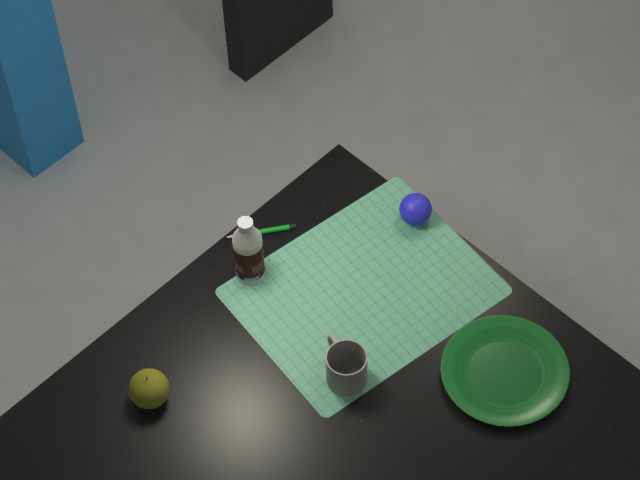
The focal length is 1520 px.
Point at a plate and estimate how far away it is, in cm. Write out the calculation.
Position in the image: (505, 370)
Opposite edges: (441, 365), (569, 376)
Apparent size = √((569 − 441)² + (376 − 365)²) = 128 px
Actual size ≈ 24.1 cm
Distance = focal length × actual size / apparent size = 1520 × 24.1 / 128 = 286.2 cm
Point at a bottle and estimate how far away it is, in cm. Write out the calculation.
Position in the image: (248, 252)
Opposite edges: (233, 252), (262, 249)
Apparent size = √((262 − 233)² + (252 − 249)²) = 29 px
Actual size ≈ 5.6 cm
Distance = focal length × actual size / apparent size = 1520 × 5.6 / 29 = 293.5 cm
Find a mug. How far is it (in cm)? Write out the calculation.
Position in the image: (346, 366)
Opposite edges: (346, 339), (346, 395)
Apparent size = 395 − 339 = 56 px
Actual size ≈ 10.5 cm
Distance = focal length × actual size / apparent size = 1520 × 10.5 / 56 = 285.0 cm
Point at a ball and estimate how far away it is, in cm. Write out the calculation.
Position in the image: (415, 209)
Opposite edges: (399, 209), (431, 209)
Apparent size = 431 − 399 = 32 px
Actual size ≈ 6.4 cm
Distance = focal length × actual size / apparent size = 1520 × 6.4 / 32 = 304.0 cm
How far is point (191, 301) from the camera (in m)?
3.000
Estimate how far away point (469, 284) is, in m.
3.008
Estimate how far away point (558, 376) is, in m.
2.867
